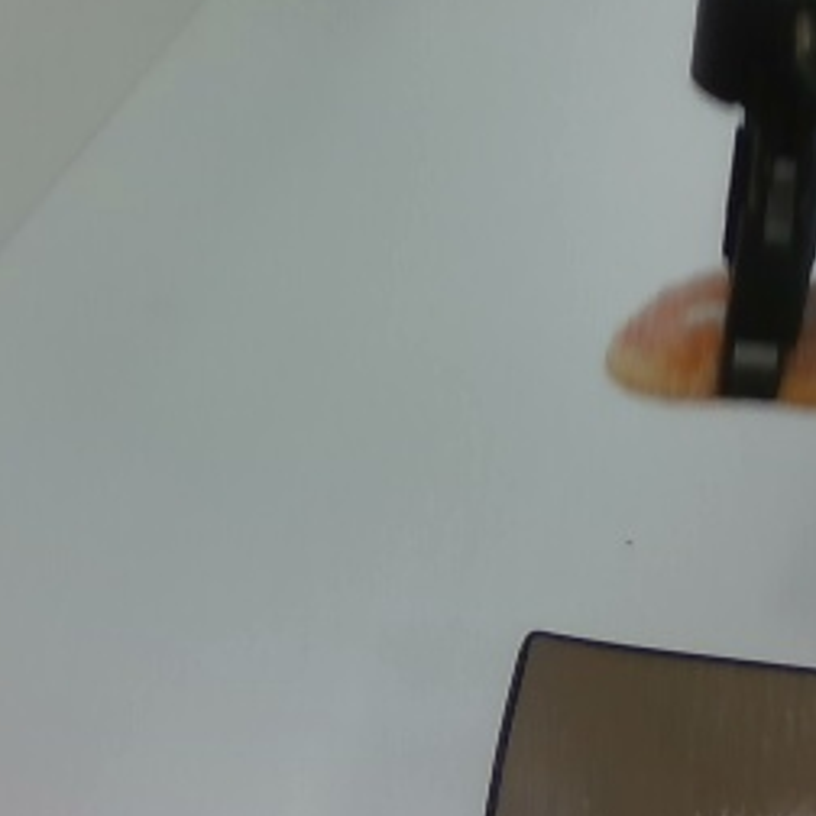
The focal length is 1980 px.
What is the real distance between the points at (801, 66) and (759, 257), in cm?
7.0
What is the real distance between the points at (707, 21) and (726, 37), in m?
0.012
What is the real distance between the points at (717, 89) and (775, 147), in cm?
3.0
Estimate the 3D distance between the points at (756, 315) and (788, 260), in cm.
3.9
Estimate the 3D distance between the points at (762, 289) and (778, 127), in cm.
6.0
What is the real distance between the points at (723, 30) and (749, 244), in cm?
7.8
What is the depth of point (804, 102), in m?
0.711
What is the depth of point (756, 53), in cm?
70.9
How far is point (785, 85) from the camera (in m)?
0.709
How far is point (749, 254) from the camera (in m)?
0.717
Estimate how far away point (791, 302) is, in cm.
73.2
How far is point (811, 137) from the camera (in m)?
0.719
